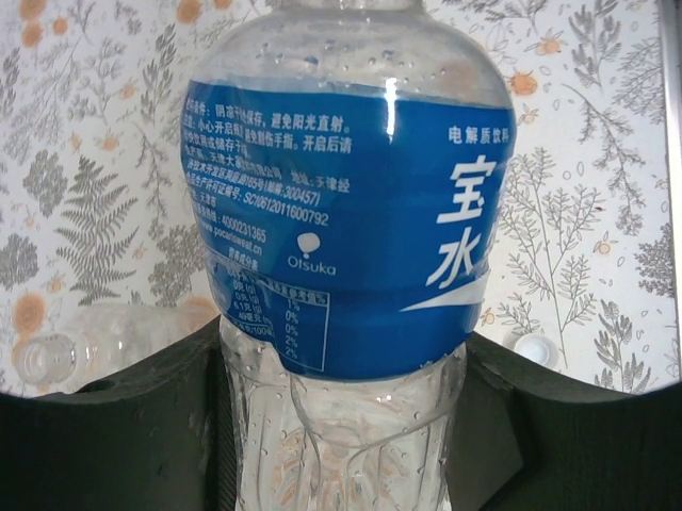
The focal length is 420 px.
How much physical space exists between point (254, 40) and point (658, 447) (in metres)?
0.07

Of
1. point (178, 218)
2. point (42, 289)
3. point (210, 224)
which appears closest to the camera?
point (210, 224)

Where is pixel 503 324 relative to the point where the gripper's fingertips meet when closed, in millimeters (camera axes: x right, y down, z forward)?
(127, 33, 171)

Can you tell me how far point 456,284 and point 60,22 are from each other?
1.922 ft

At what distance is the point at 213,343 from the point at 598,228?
1.031 ft

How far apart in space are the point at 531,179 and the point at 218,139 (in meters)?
0.32

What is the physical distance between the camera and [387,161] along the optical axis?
56 mm

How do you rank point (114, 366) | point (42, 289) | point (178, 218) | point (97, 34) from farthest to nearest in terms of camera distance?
point (97, 34) > point (42, 289) > point (178, 218) > point (114, 366)

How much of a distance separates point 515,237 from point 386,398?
0.28 meters

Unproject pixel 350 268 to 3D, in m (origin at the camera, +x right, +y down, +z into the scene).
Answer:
(0.002, 0.002, 0.062)

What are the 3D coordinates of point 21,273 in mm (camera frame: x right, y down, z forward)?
(-331, 18, 434)

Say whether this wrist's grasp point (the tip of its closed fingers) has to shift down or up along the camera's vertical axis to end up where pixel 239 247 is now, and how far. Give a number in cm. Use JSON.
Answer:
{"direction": "up", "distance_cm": 2.0}

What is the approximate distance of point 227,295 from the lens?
7.8cm

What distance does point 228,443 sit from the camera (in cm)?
11.0

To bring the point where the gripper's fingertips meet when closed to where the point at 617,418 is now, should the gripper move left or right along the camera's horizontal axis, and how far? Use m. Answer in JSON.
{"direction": "right", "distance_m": 0.028}

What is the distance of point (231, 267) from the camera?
0.07 metres

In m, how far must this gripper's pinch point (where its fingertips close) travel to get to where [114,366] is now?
0.18

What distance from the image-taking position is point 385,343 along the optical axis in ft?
0.23

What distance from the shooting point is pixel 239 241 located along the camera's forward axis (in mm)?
69

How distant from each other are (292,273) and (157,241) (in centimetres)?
37.5

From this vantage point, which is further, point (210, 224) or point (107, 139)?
point (107, 139)

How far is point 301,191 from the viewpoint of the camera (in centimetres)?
6.0

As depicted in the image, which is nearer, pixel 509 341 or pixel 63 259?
pixel 509 341

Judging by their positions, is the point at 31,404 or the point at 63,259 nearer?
the point at 31,404

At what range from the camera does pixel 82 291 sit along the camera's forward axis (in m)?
0.41

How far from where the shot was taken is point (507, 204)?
13.04 inches

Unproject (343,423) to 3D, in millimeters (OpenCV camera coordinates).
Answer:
(1, 32, 79)
